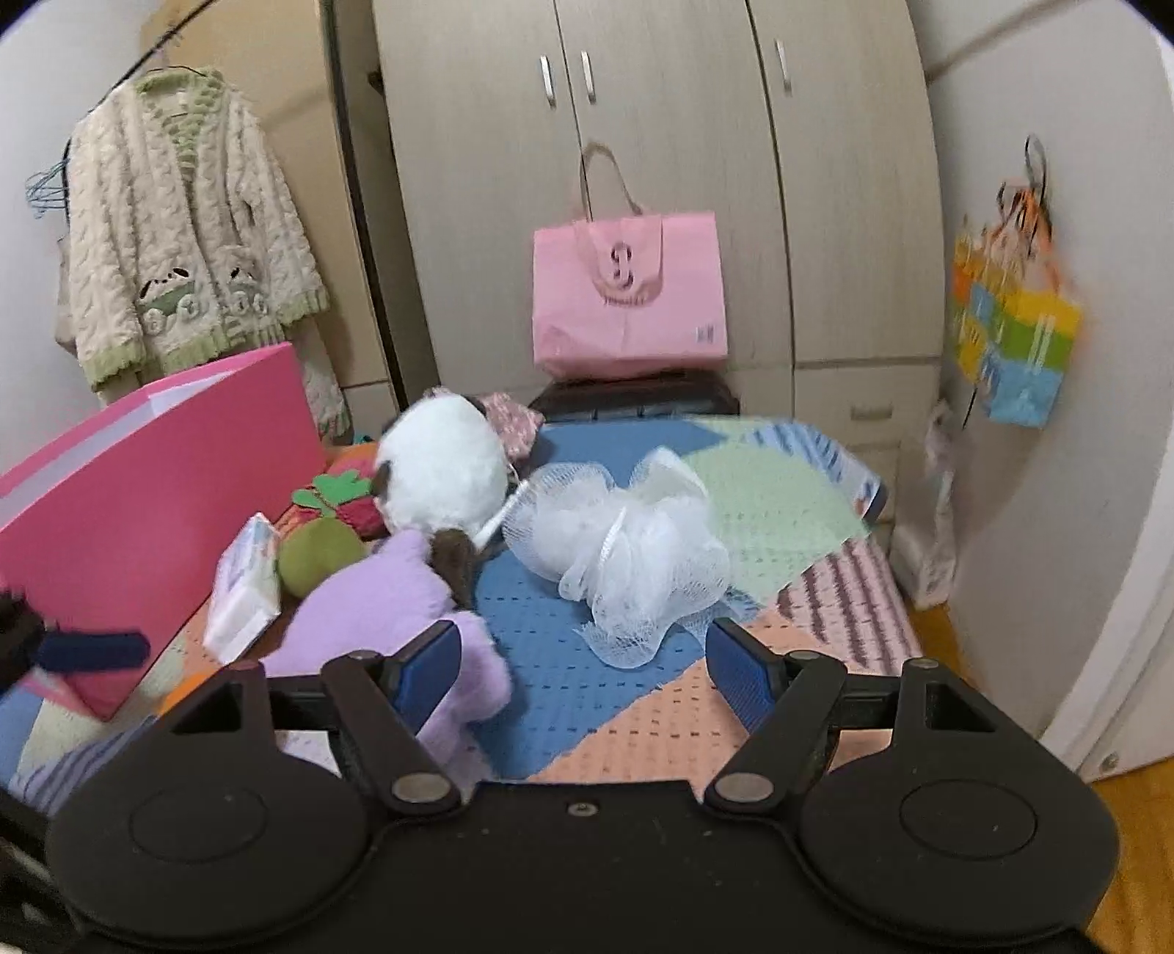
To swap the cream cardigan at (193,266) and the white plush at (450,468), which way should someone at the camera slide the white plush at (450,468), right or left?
left
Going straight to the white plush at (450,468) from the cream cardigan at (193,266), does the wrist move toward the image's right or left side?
right
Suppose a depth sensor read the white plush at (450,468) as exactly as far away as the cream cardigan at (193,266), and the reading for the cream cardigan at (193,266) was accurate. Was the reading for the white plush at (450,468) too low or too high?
too high
